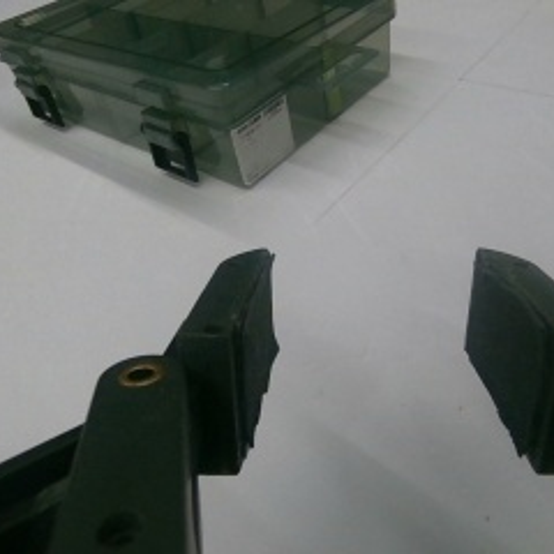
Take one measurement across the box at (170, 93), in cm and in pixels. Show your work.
Real size ~ 19.2 cm
Edges: (21, 93), (363, 93)
Size in the image = 363 - 21 = 342 px
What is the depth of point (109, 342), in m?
0.179
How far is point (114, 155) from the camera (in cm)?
26.6
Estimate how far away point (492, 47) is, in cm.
30.3
